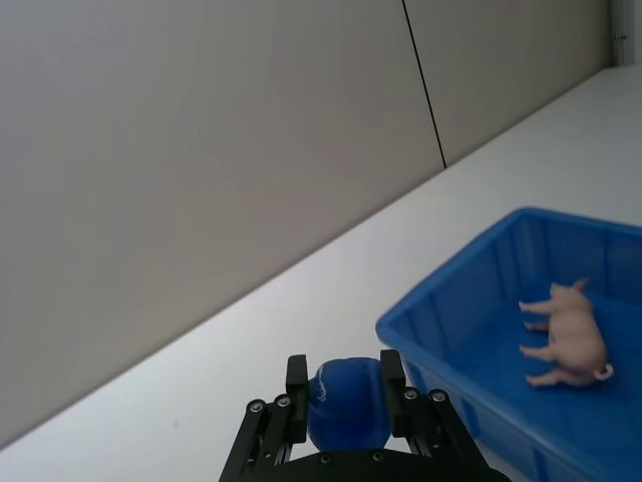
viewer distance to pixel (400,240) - 19.5 in
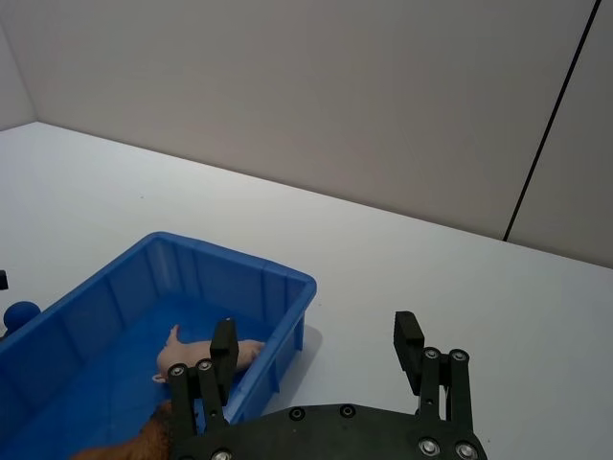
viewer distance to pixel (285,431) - 4.2 in
